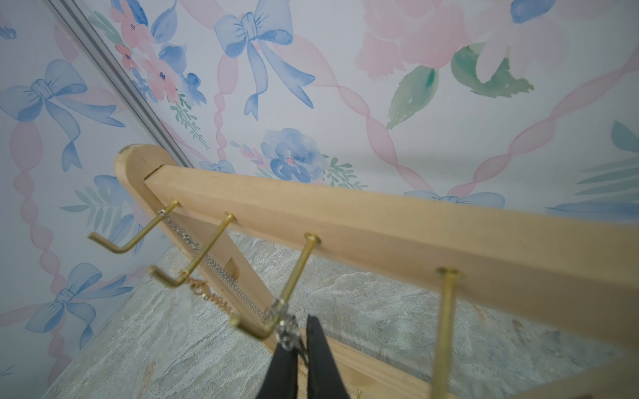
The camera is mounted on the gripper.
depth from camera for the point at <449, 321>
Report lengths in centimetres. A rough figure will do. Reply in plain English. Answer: The point at <449, 321> is at a depth of 5 centimeters.
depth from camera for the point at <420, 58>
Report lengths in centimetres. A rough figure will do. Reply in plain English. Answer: The point at <420, 58> is at a depth of 27 centimeters.
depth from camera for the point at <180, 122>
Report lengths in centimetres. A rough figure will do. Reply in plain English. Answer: The point at <180, 122> is at a depth of 57 centimeters.
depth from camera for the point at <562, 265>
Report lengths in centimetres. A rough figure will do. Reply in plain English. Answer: The point at <562, 265> is at a depth of 4 centimeters.
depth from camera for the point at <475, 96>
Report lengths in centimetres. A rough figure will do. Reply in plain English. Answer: The point at <475, 96> is at a depth of 27 centimeters.
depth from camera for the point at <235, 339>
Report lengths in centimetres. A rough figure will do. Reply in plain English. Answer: The point at <235, 339> is at a depth of 41 centimeters.
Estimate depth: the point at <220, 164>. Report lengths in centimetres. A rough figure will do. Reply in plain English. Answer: The distance from the camera to the point at <220, 164> is 62 centimeters.
